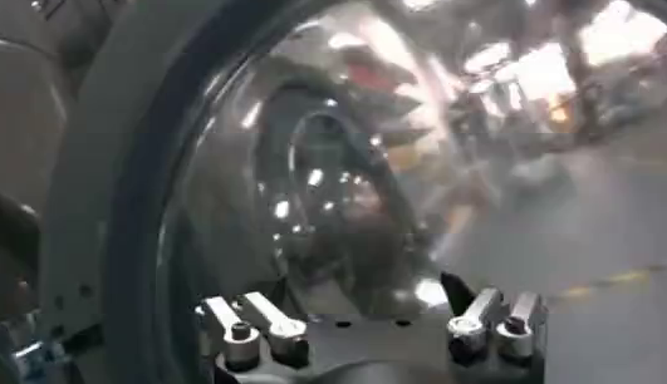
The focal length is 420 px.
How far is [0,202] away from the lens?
11.63 inches

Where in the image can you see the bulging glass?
(450, 141)

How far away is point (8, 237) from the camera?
0.953 ft

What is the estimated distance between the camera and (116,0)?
46.8 centimetres

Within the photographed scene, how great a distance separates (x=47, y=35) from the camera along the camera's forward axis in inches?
16.01

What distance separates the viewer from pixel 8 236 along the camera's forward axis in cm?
29.1

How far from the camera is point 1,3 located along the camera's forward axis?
1.245ft
